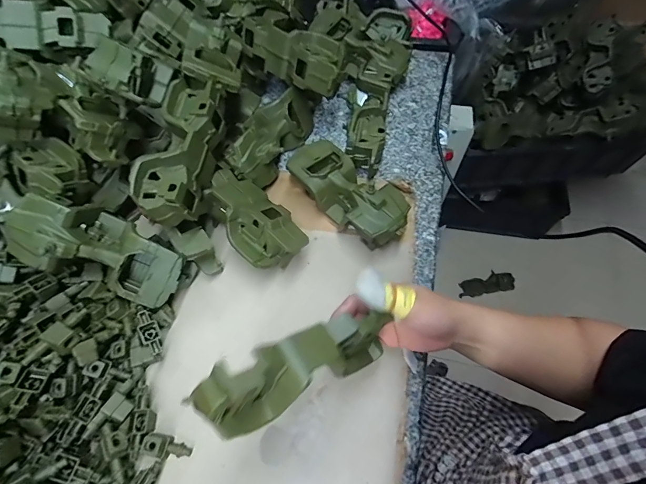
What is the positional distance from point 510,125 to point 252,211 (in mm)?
752

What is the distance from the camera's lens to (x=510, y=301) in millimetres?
1175

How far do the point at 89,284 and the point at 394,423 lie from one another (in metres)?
0.377

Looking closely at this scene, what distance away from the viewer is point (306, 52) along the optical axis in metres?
0.473

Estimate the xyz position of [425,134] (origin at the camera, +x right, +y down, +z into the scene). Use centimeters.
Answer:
(16.6, -17.4, 56.4)

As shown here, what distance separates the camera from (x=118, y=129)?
41.4cm

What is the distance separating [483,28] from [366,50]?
31.4 cm

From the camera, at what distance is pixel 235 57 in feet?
1.795

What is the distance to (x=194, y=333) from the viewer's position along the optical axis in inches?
16.67

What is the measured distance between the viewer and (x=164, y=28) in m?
0.534

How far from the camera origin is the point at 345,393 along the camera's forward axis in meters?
0.378

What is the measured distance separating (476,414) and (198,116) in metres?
0.537

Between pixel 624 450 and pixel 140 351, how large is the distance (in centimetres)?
42.6

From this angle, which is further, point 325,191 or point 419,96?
point 419,96

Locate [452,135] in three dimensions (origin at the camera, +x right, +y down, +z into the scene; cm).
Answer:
(30.4, -24.9, 81.8)

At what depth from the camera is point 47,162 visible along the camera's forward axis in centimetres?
41.6

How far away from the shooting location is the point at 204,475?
350 mm

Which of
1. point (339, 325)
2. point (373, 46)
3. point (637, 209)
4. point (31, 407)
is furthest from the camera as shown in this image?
point (637, 209)

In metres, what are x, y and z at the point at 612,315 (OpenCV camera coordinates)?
(0.864, 0.221, 1.044)

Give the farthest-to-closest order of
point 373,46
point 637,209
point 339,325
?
point 637,209 > point 373,46 > point 339,325

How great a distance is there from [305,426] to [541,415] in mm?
324

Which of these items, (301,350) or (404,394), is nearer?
(301,350)

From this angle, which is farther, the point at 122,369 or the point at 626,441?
the point at 122,369
